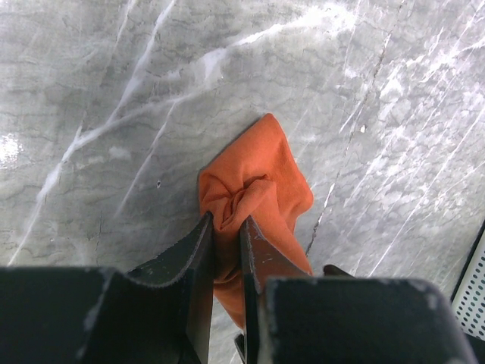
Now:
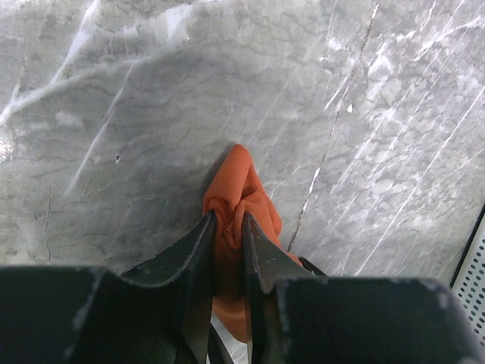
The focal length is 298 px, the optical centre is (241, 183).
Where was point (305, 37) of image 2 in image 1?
[324, 68]
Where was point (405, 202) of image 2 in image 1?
[412, 212]
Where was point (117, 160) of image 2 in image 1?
[158, 186]
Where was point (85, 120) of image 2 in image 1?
[133, 152]
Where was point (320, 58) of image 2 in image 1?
[337, 86]
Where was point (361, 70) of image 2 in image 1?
[373, 94]
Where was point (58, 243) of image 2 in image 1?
[106, 260]
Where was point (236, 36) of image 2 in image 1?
[264, 72]
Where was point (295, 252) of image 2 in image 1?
[310, 261]
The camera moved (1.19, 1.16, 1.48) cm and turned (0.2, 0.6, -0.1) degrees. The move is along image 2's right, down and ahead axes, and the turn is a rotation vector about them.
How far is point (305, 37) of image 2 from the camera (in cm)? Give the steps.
Same point in image 1: (324, 68)
Lens distortion: small
With the camera's turn undone = (324, 68) rotated by (-0.2, -0.6, 0.1) degrees = (321, 70)
Shift in y = 70 - 37 = 33 px
Pixels from centre = 70 - 183 = -113 px
Depth = (focal length · move down - pixels from centre · move ahead) / shift = (298 · 1.16 - (-113) · 1.48) / 33 = (345.68 - (-167.24)) / 33 = 512.92 / 33 = 15.5 cm
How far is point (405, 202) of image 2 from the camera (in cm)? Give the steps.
Same point in image 1: (412, 212)
Lens distortion: small
With the camera's turn undone = (412, 212) rotated by (-0.2, -0.6, 0.1) degrees = (408, 213)
Shift in y = 213 - 202 = 11 px
Pixels from centre = 213 - 183 = 30 px
Depth = (focal length · move down - pixels from centre · move ahead) / shift = (298 · 1.16 - 30 · 1.48) / 11 = (345.68 - 44.4) / 11 = 301.28 / 11 = 27.4 cm
